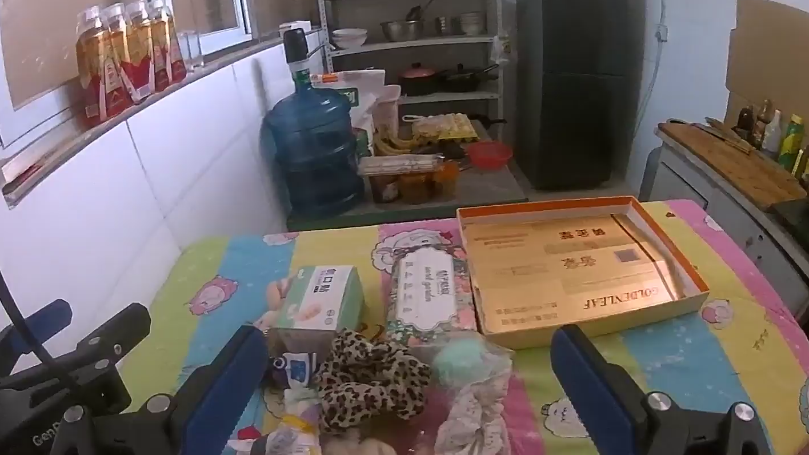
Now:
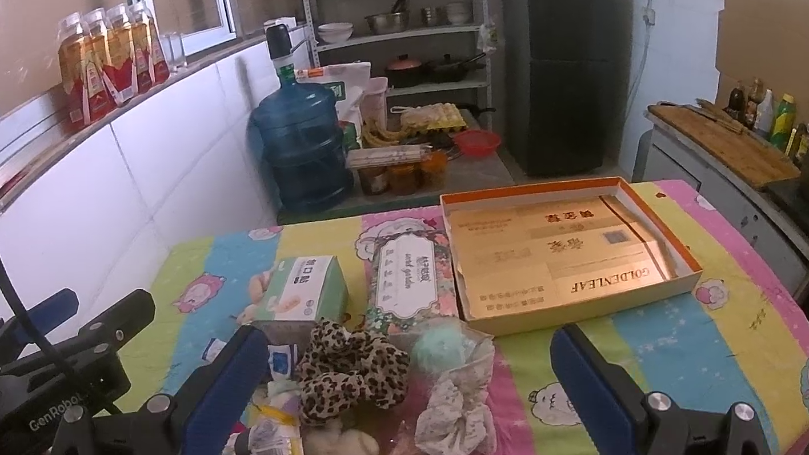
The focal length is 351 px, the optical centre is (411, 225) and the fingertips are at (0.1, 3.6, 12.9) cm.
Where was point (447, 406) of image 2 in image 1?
[468, 418]
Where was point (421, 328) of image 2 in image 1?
[442, 341]
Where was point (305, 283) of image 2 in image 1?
[325, 292]
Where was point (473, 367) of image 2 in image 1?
[493, 381]
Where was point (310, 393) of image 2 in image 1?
[332, 403]
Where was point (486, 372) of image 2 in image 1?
[504, 385]
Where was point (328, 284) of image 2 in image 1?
[348, 294]
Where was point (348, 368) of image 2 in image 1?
[369, 378]
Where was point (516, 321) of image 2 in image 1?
[530, 336]
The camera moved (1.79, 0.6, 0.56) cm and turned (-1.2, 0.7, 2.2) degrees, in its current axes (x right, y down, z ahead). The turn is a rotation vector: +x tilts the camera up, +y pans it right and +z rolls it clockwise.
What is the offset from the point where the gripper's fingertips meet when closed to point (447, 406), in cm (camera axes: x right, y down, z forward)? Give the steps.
In image 1: (468, 418)
Lens distortion: too large to triangulate
Depth ≈ 21.8 cm
Right of the camera ≈ 2.5 cm
Down from the camera ≈ 12.5 cm
Offset = (right, down, depth) - fingertips = (2.5, 12.5, 21.8) - (0.1, 3.6, 12.9) = (2.4, 8.9, 8.9) cm
Is that point where the fingertips would close? no
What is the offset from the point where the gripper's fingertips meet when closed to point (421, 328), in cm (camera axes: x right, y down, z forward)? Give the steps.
In image 1: (442, 341)
Lens distortion: small
Without the rotation = (442, 341) rotated by (1.2, -0.7, -2.2) degrees = (442, 332)
Disparity in x = 442 - 421 = 21 px
Pixels from centre = 442 - 411 = 31 px
Depth = (focal length * move right - pixels from centre * move ahead) / disparity = (351 * 1.79 - 31 * 0.56) / 21 = (628.29 - 17.36) / 21 = 610.93 / 21 = 29.1 cm
Right of the camera ≈ 0.9 cm
Down from the camera ≈ 8.9 cm
Offset = (right, down, depth) - fingertips = (0.9, 8.9, 29.1) - (0.1, 3.6, 12.9) = (0.8, 5.3, 16.2) cm
Is that point where the fingertips would close? no
